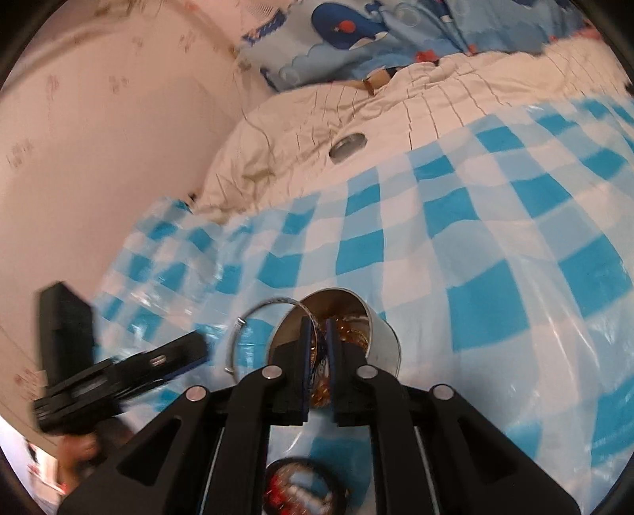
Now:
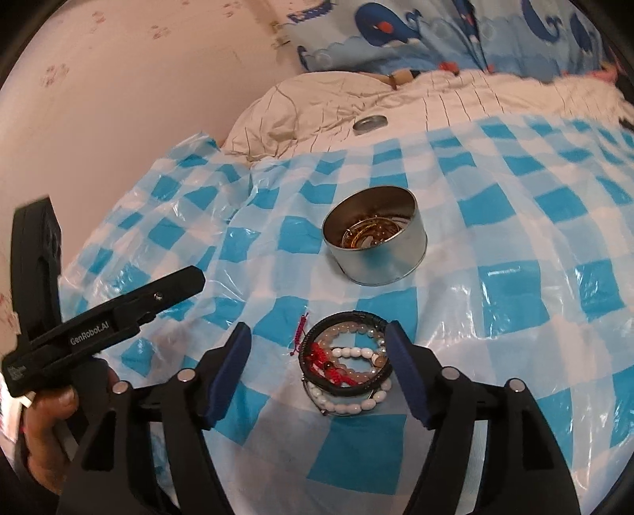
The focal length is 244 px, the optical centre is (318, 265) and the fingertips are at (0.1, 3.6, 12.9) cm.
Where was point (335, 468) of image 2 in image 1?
out of view
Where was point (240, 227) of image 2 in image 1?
[204, 323]
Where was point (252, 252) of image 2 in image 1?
[219, 358]
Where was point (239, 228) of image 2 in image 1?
[203, 325]
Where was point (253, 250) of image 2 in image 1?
[219, 356]
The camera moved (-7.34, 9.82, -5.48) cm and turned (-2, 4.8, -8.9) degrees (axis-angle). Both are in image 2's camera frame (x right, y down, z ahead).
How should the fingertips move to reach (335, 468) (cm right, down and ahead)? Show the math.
Match in image 1: out of view, so can't triangulate
Estimated depth ≈ 11.2 cm
Right of the camera ≈ 1.1 cm
Down from the camera ≈ 12.5 cm
From the fingertips = (right, down, depth) - fingertips = (1.1, 12.5, 11.2) - (0.1, 3.6, 12.9) = (1.0, 8.9, -1.7) cm
If I closed now, would that point be between the fingertips? no
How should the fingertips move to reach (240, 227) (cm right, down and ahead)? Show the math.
Match in image 1: (204, 323)
Lens distortion: too large to triangulate
Estimated depth ≈ 34.3 cm
Right of the camera ≈ -11.4 cm
Down from the camera ≈ -5.7 cm
From the fingertips = (right, down, depth) - fingertips = (-11.4, -5.7, 34.3) - (0.1, 3.6, 12.9) = (-11.5, -9.3, 21.4) cm
If I closed now, would that point be between the fingertips? no
